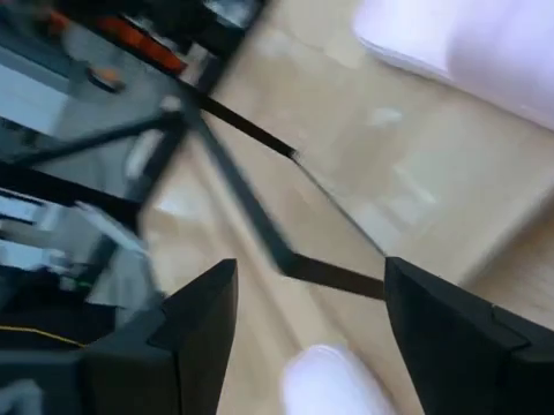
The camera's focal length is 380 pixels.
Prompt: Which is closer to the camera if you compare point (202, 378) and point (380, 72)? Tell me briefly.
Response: Point (202, 378), by the look of it.

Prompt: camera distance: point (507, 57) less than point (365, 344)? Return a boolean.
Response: True

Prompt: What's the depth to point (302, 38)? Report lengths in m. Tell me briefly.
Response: Looks like 0.507m.

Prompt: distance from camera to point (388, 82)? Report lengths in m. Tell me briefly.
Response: Somewhere near 0.313m.

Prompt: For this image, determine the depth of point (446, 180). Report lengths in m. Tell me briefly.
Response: I'd estimate 0.249m.

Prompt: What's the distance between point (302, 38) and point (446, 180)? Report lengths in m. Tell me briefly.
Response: Close to 0.343m.

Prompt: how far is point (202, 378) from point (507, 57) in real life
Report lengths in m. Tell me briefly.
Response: About 0.218m.

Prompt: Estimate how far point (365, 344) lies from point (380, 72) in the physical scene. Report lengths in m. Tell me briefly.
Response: The distance is about 0.229m.

